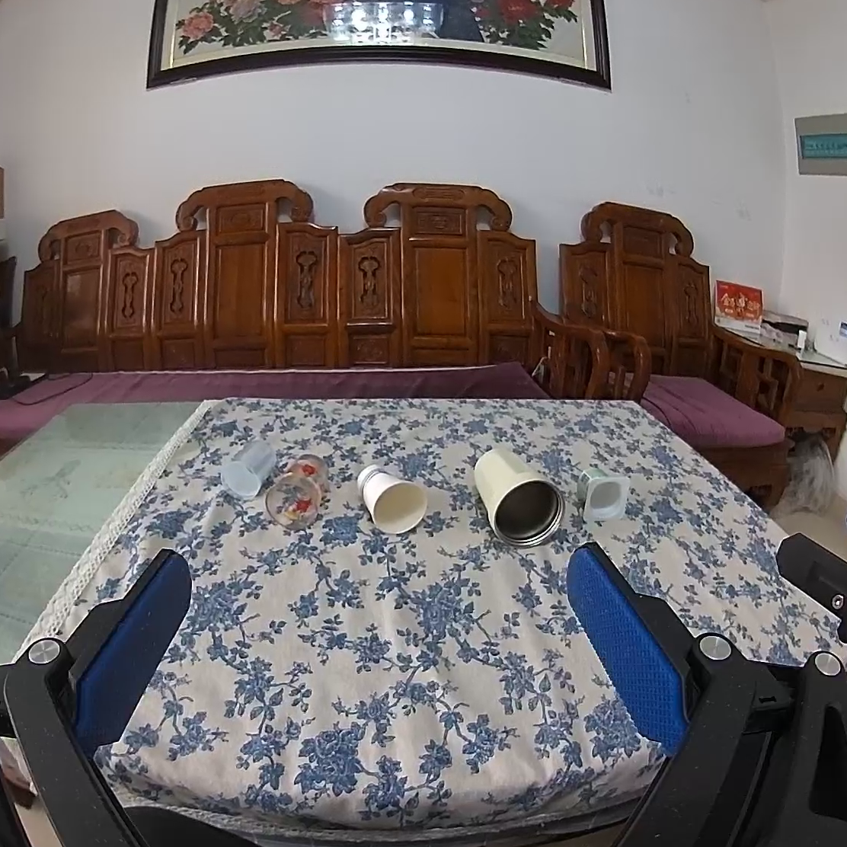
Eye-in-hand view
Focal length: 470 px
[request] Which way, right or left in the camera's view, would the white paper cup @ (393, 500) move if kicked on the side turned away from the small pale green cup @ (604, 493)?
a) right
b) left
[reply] a
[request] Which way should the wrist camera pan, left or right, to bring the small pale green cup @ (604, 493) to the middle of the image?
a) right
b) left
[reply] a
